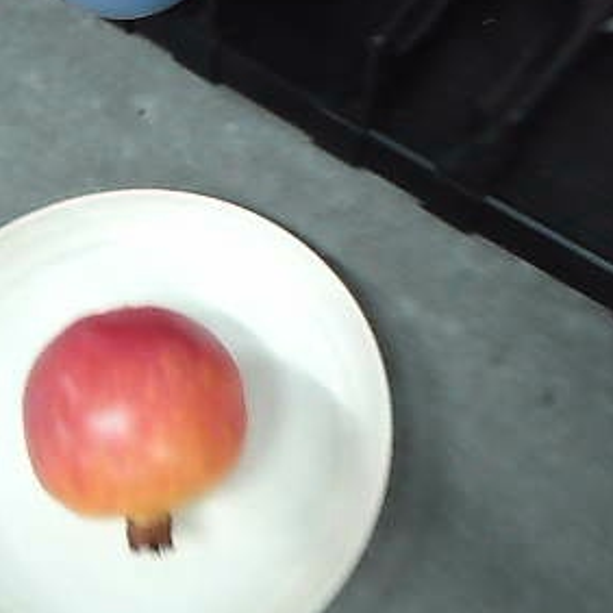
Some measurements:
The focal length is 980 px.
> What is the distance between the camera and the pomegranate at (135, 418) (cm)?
Approximately 31.9 cm.
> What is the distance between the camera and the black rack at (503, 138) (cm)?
Approximately 35.0 cm.
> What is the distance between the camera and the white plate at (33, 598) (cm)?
Approximately 37.1 cm.
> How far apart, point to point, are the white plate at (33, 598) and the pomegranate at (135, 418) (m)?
Approximately 0.098 m.
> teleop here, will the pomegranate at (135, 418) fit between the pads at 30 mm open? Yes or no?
No.
